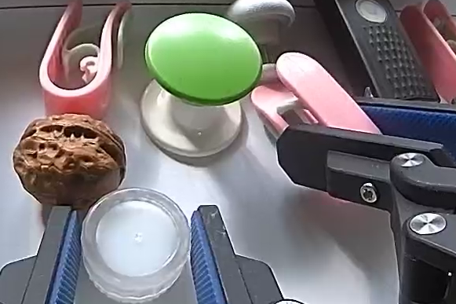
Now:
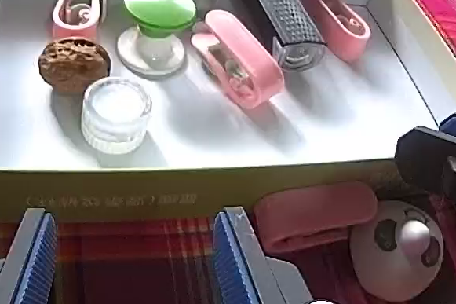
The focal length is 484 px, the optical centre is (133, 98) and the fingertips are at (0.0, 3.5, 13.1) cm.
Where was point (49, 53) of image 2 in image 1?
[27, 150]
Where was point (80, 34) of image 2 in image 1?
[78, 110]
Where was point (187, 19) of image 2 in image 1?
[246, 83]
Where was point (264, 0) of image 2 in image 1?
[355, 26]
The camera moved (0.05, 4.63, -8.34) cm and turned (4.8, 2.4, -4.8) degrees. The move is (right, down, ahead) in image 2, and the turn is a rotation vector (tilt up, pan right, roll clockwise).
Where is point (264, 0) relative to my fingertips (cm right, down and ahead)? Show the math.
Same point in image 1: (355, 26)
Lens distortion: large, but it has little effect on this depth
Without the rotation = (355, 26) rotated by (-4.8, -2.4, 4.8) degrees = (333, 85)
Disparity in y = 85 - 0 = 85 px
Pixels from centre = 85 - 98 = -13 px
Depth = (focal length · move down - pixels from centre · move ahead) / disparity = (484 · 4.63 - (-13) · (-8.34)) / 85 = (2240.92 - 108.42) / 85 = 2132.5 / 85 = 25.1 cm
Right of the camera ≈ 7.1 cm
Down from the camera ≈ -5.3 cm
Offset = (right, down, depth) - fingertips = (7.1, -5.3, 25.1) - (0.0, 3.5, 13.1) = (7.1, -8.8, 12.0) cm
Is that point where the fingertips would close? no
